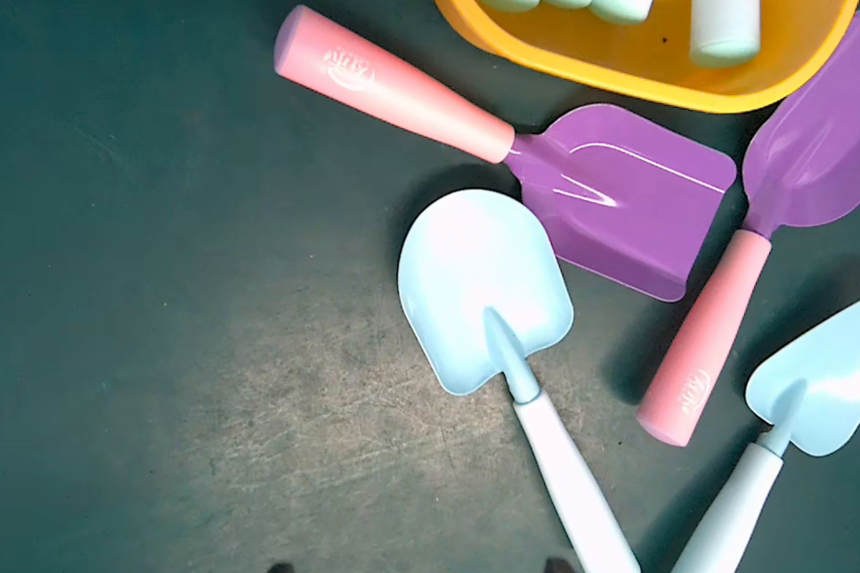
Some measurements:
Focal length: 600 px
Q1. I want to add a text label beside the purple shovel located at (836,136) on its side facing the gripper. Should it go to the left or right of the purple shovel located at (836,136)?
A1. Left.

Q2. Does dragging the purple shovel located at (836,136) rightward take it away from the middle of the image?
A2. Yes.

